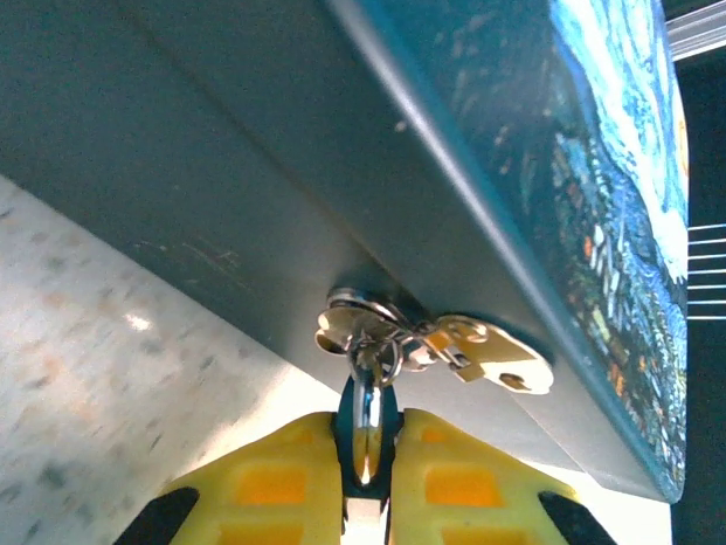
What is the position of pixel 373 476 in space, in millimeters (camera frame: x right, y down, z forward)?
(2, 31, 68)

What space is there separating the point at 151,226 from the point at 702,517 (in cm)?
66.4

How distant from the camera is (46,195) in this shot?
76mm

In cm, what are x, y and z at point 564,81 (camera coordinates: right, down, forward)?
(2.9, -2.7, 6.4)

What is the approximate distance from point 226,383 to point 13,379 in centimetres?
3.9

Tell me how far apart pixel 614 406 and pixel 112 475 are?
87 millimetres

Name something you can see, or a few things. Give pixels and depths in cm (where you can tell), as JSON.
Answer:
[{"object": "printed box", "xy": [220, 145], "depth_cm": 4.7}, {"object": "wire ring", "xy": [381, 358]}, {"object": "speckled table", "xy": [91, 379], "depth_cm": 8.1}, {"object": "padlock", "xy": [358, 311], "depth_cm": 6.5}, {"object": "key", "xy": [361, 405], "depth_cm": 6.7}]

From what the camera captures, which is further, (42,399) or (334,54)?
(42,399)

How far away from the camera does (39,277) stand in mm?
76

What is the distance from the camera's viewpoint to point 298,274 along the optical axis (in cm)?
6.7

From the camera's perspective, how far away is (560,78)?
63mm

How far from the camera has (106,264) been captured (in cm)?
8.4

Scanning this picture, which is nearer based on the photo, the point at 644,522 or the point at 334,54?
the point at 334,54

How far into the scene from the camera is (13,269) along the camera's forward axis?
73 millimetres

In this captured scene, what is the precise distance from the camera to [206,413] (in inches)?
3.80

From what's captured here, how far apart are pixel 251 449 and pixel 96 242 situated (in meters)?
0.047

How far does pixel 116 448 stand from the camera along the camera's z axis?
0.083 metres
